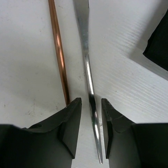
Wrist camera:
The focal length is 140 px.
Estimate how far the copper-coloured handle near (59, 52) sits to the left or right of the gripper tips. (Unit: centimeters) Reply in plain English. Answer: The sideways correction needed to align the end effector with the copper-coloured handle near (59, 52) is 3.6 cm left.
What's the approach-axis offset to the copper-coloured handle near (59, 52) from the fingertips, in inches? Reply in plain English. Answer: The approach depth from the fingertips to the copper-coloured handle near (59, 52) is about 1.5 in.
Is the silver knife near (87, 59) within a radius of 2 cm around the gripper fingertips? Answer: No
